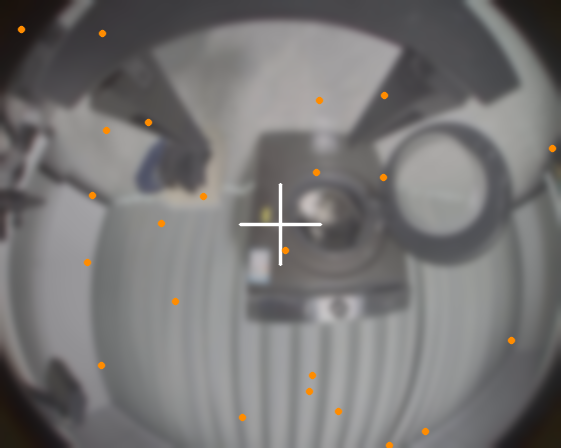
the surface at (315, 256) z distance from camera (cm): 50.0
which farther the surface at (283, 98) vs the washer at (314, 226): washer at (314, 226)
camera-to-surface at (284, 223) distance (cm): 54.0
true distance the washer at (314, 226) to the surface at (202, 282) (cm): 90.5
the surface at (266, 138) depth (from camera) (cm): 68.0
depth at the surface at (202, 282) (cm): 102.4
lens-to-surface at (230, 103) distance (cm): 55.5
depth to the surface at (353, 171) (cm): 60.2
